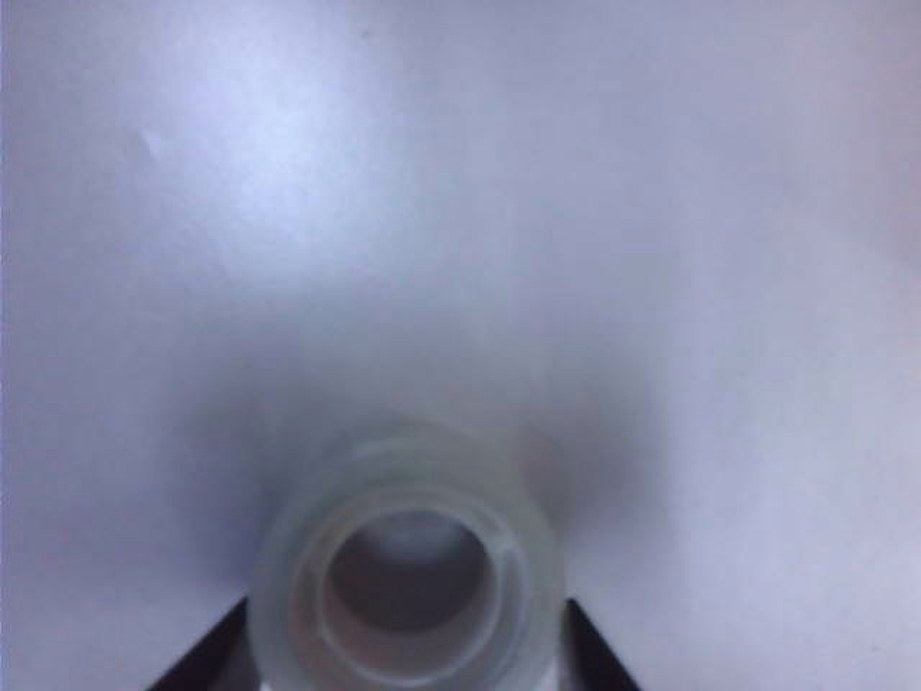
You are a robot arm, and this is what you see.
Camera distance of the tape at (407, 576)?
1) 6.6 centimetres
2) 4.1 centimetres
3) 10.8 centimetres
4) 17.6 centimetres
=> 3) 10.8 centimetres
